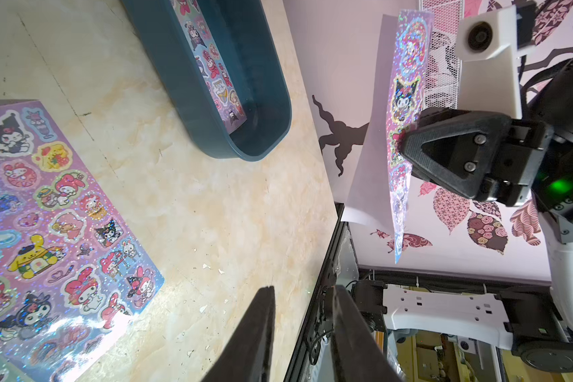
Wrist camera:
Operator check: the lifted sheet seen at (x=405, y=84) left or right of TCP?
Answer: right
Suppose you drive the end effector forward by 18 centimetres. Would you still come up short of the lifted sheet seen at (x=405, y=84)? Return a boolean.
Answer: false
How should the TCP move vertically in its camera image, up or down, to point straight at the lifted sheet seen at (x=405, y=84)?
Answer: up
